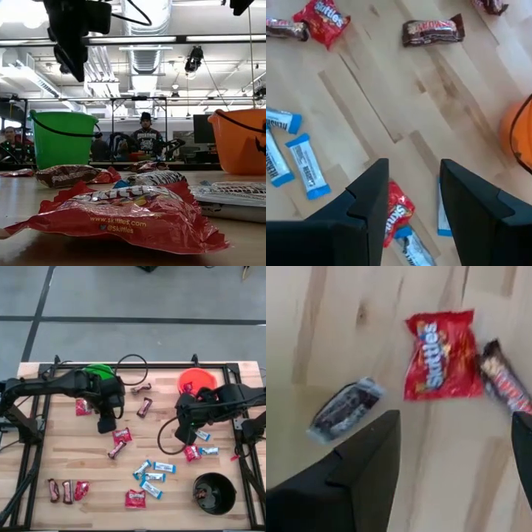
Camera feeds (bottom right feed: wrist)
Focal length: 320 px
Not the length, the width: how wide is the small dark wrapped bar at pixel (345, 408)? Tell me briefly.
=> Approximately 3.1 cm.
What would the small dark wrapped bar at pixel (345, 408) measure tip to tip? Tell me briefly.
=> I'd say 6.6 cm.
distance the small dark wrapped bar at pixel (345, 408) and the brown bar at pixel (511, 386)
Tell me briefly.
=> My estimate is 13.7 cm.
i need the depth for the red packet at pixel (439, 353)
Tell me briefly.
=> Looks like 26.5 cm.
